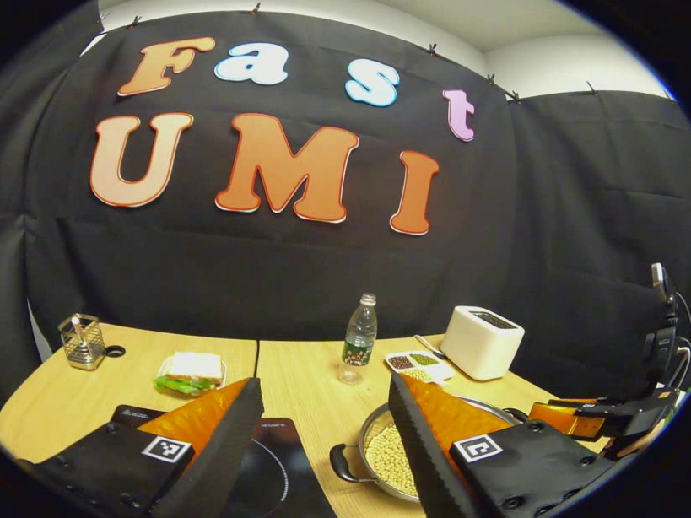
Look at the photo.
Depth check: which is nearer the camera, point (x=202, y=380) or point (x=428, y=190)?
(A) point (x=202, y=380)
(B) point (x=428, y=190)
(A)
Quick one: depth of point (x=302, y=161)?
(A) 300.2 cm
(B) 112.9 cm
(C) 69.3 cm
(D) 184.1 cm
(C)
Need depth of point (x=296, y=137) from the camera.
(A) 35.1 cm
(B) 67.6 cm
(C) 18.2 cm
(B)
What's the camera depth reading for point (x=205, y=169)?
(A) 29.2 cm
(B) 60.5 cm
(B)
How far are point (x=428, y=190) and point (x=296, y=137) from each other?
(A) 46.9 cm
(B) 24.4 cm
(A)
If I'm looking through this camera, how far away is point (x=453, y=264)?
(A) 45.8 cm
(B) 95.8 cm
(B)
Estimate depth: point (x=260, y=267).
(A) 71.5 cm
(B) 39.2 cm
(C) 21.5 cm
(A)
